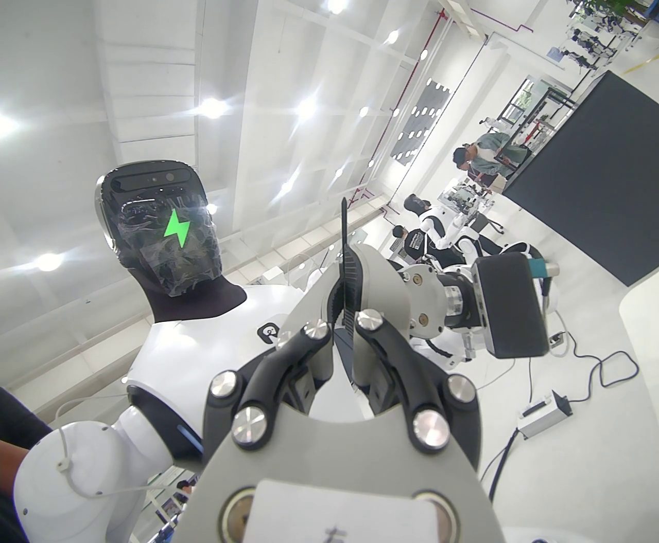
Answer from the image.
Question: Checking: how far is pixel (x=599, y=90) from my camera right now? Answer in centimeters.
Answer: 108 centimeters from the camera.

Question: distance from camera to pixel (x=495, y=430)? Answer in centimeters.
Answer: Roughly 145 centimeters from the viewpoint.

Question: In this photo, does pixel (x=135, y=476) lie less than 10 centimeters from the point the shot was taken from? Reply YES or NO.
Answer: NO.

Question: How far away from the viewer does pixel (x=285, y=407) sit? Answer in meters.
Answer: Looks like 0.06 meters.

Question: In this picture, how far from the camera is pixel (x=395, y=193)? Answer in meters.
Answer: Its depth is about 7.50 meters.

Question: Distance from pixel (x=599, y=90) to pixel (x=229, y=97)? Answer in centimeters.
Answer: Close to 386 centimeters.

